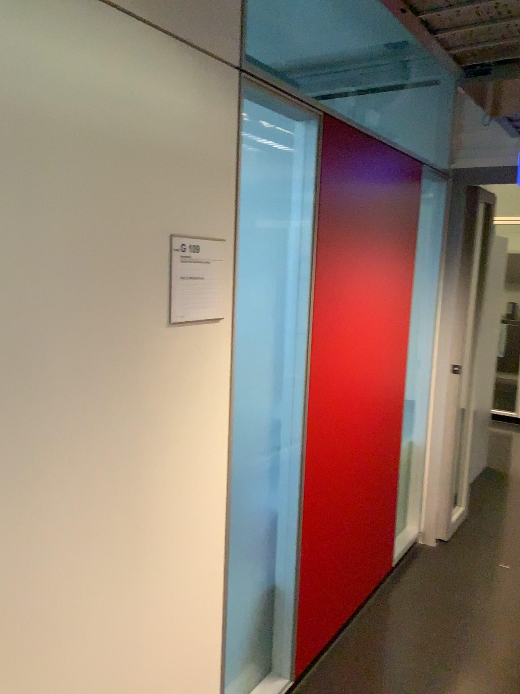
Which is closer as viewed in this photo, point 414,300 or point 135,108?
point 135,108

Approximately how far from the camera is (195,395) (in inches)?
58.9

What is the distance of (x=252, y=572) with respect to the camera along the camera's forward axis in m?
1.94

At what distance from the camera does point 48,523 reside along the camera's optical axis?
1.15 meters

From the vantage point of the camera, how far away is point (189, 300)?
4.70 ft

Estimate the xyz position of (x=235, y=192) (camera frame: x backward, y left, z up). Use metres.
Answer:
(-1.55, 0.06, 0.40)

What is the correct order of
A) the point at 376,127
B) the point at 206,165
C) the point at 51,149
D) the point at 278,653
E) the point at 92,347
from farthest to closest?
1. the point at 376,127
2. the point at 278,653
3. the point at 206,165
4. the point at 92,347
5. the point at 51,149

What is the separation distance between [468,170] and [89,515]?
8.89ft

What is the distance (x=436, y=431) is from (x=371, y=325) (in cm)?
117

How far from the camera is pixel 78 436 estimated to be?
1.19 metres

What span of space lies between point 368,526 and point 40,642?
187 centimetres

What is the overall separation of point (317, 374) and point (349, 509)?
789mm

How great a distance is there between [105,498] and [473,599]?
7.76ft

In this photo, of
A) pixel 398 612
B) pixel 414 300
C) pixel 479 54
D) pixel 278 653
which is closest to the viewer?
pixel 479 54

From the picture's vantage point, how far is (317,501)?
2.16 m

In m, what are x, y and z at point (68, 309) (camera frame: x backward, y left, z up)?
(-1.13, 0.38, 0.06)

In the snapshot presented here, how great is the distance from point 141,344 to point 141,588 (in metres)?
0.60

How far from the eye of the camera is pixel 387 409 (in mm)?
2754

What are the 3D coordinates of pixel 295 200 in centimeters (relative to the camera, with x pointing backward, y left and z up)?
(-197, -12, 47)

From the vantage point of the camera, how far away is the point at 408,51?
3160 mm

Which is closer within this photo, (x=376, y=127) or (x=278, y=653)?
(x=278, y=653)

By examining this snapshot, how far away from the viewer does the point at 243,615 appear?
72.7 inches

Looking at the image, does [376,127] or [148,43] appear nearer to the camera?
[148,43]
